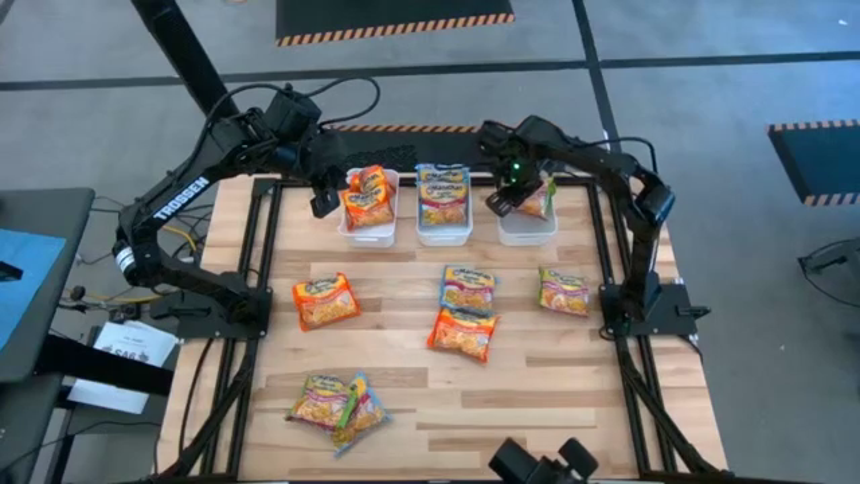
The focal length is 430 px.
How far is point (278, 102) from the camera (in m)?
0.647
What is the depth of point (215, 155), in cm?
61.5
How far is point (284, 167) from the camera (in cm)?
71.0
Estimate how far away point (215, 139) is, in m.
0.621
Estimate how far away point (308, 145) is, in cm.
74.0
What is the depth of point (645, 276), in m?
0.858
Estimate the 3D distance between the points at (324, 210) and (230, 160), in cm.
17.4
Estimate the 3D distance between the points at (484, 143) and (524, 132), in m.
0.121
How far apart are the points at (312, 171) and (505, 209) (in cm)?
42.2
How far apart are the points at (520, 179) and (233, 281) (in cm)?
64.5
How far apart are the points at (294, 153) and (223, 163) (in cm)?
12.4
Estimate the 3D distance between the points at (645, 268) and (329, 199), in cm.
61.6
